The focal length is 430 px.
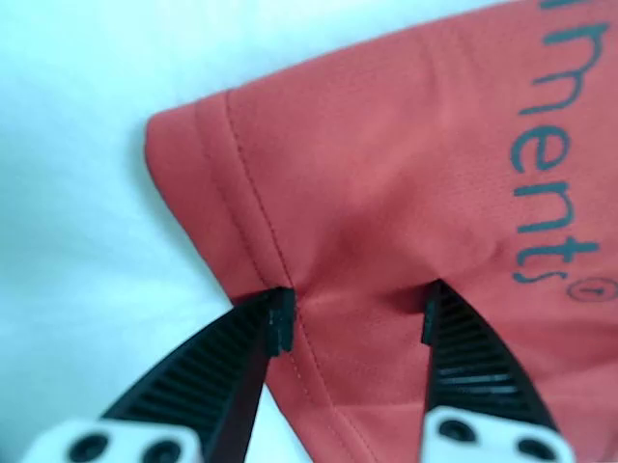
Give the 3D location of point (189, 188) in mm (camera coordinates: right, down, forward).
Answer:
(-31, -12, 115)

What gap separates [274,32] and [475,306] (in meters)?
0.10

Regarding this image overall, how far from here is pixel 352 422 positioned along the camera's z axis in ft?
0.53

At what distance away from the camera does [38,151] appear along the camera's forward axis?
0.12 m

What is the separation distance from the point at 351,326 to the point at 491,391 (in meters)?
0.06

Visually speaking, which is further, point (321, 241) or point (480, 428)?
point (321, 241)

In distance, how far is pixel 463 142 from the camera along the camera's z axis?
10.7cm

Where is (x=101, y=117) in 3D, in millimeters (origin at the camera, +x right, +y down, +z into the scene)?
(-53, -30, 113)

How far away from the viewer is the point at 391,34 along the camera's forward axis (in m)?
0.10

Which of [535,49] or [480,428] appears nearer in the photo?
[480,428]

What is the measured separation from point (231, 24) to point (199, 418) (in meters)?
0.09

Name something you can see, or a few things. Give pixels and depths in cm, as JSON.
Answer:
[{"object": "red shirt", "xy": [406, 193], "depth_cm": 11.3}]

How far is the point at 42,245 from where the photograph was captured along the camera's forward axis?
0.429ft

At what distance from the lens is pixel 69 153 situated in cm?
11.7

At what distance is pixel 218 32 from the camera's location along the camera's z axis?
10.3 cm

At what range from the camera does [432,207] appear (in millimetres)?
114

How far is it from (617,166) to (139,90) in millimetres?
120

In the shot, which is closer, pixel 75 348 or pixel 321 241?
pixel 321 241
